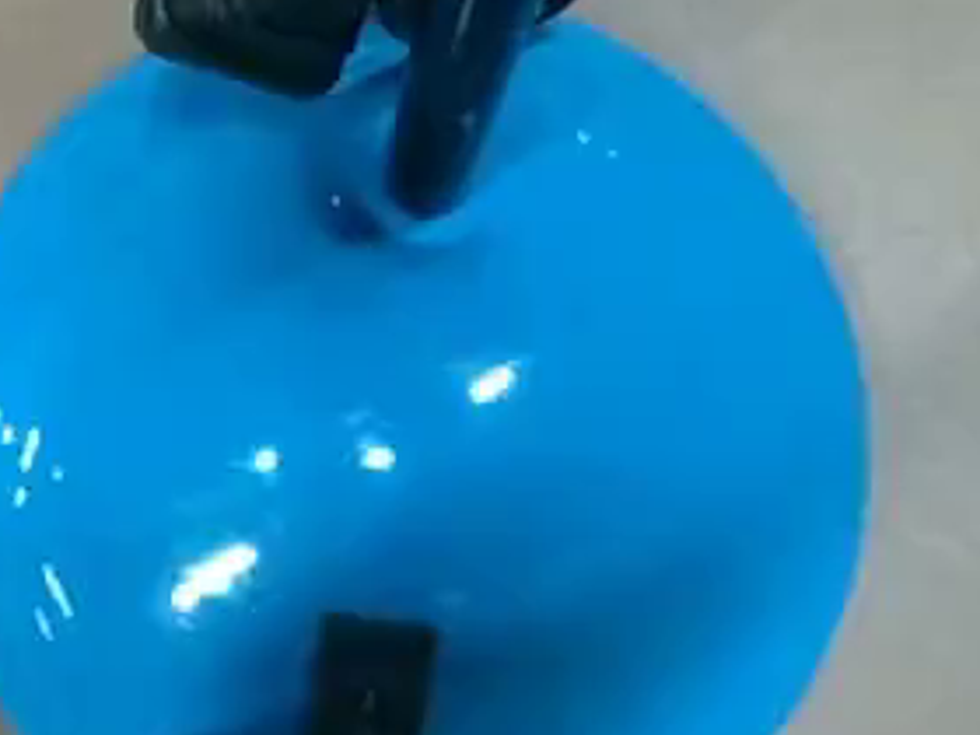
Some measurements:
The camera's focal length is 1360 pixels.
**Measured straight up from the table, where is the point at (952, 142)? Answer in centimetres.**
0.0 centimetres

